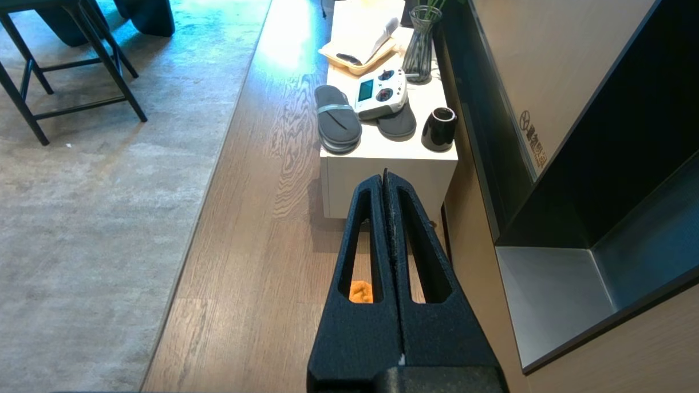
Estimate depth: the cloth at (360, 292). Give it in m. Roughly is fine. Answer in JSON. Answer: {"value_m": 1.19}
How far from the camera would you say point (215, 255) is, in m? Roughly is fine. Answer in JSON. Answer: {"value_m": 1.26}
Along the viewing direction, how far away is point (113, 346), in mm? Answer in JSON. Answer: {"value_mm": 1065}
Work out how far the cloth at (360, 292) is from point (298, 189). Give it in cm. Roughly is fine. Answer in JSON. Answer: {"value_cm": 49}
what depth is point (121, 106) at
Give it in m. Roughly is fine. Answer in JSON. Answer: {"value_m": 1.73}
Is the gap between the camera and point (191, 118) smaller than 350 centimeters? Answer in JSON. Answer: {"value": true}
